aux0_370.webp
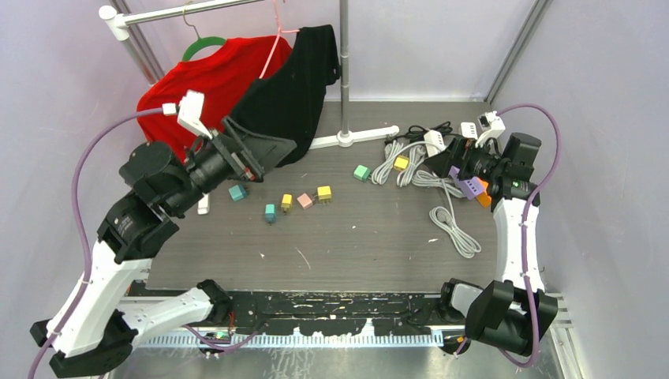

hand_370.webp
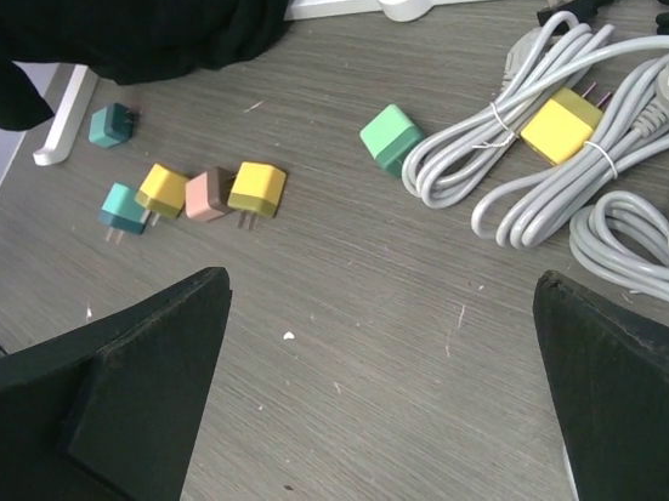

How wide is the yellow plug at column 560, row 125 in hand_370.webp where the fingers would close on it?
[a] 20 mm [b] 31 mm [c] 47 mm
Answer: c
